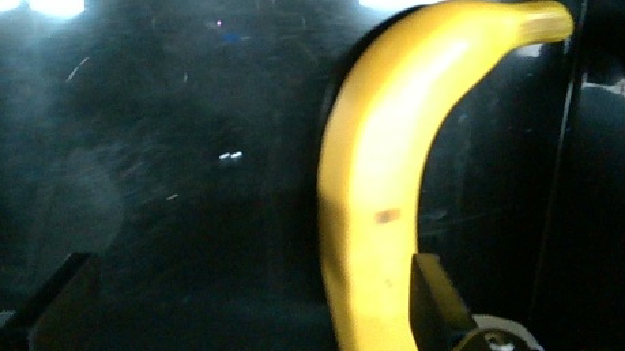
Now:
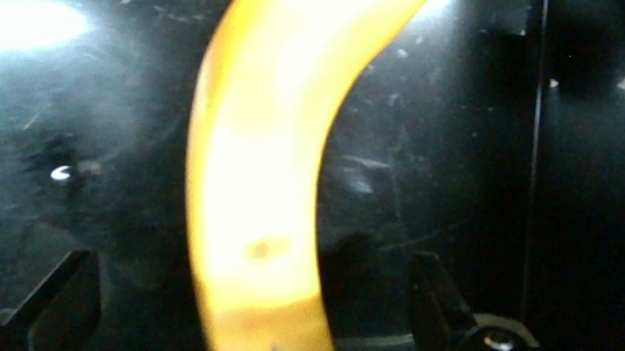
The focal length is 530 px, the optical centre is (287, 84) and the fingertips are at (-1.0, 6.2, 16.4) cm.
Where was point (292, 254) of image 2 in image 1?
[402, 221]
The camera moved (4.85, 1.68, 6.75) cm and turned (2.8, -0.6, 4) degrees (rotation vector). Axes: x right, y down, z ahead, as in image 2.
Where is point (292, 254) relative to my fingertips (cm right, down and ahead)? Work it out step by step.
In image 1: (402, 221)
Lens distortion: small
With the camera's turn undone = (402, 221) rotated by (-2.8, 0.6, -4) degrees = (420, 241)
Parallax in x = 420 - 292 = 128 px
Pixels from centre = 420 - 287 = 133 px
Depth = (focal length * move right - pixels from centre * move ahead) / parallax = (530 * 4.85 - 133 * 6.75) / 128 = (2570.5 - 897.75) / 128 = 1672.75 / 128 = 13.1 cm
Right of the camera = (x - centre x) * depth / focal length = (292 - 287) * 13.1 / 530 = 0.1 cm
Down from the camera = (y - centre y) * depth / focal length = (254 - 84) * 13.1 / 530 = 4.2 cm
From the fingertips = (right, down, depth) - fingertips = (0.1, 4.2, 13.1) - (-1.0, 6.2, 16.4) = (1.1, -2.0, -3.3) cm
Between the fingers? no
